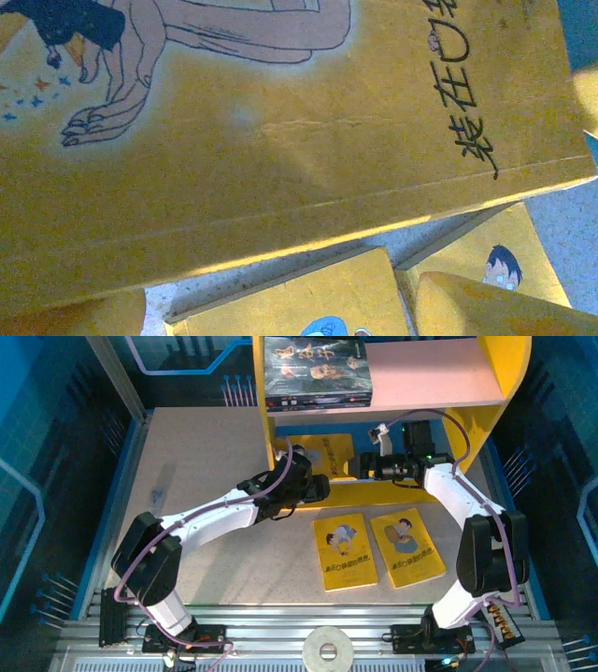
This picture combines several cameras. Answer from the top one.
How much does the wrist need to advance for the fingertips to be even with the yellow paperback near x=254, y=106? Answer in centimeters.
0.7 cm
